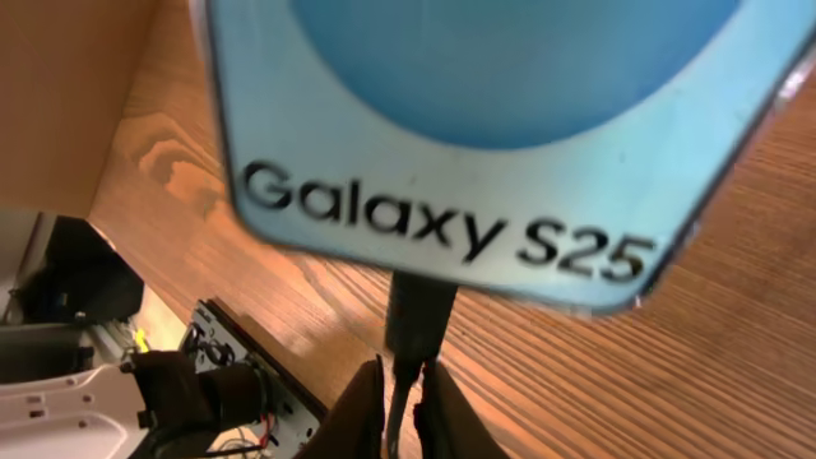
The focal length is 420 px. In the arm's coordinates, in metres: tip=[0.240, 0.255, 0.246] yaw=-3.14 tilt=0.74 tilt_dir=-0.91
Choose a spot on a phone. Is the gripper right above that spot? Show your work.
Phone: at (482, 144)
Where the gripper would land: (403, 380)
Error right in the image ≈ 0.031 m
Error up in the image ≈ 0.041 m
Image right, in the arm's axes = (cos(yaw), sin(yaw)) = (cos(-3.14), sin(-3.14)) = (-1.000, -0.002)
Image up, in the arm's axes = (-sin(yaw), cos(yaw)) = (0.002, -1.000)
Move = error right × image right + error up × image up = 0.031 × (-1.000, -0.002) + 0.041 × (0.002, -1.000) = (-0.031, -0.041) m
New position = tip + move = (0.240, 0.255) + (-0.031, -0.041) = (0.209, 0.214) m
Distance to move = √((-0.031)² + (-0.041)²) = 0.051 m
Lined up (within 0.02 m)? 0.051 ≥ 0.02, so no
